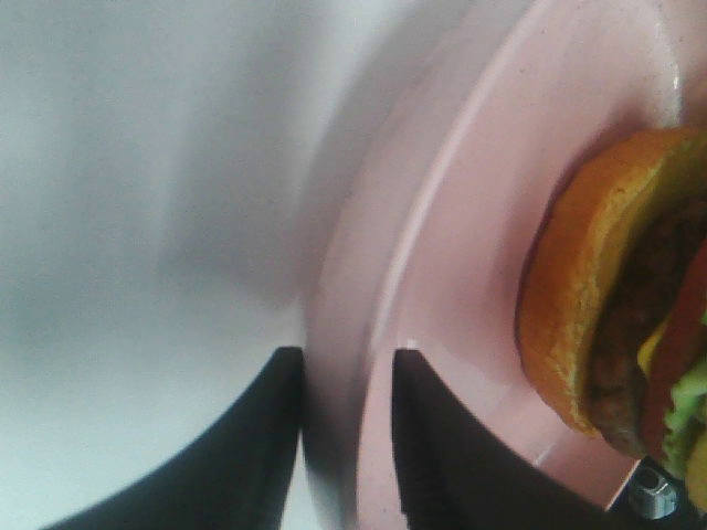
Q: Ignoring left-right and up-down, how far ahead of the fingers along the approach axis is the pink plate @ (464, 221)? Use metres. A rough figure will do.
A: 0.04 metres
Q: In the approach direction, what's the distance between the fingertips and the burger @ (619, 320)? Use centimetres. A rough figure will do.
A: 3 centimetres
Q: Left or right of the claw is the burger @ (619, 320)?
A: right
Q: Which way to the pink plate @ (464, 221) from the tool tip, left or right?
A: right
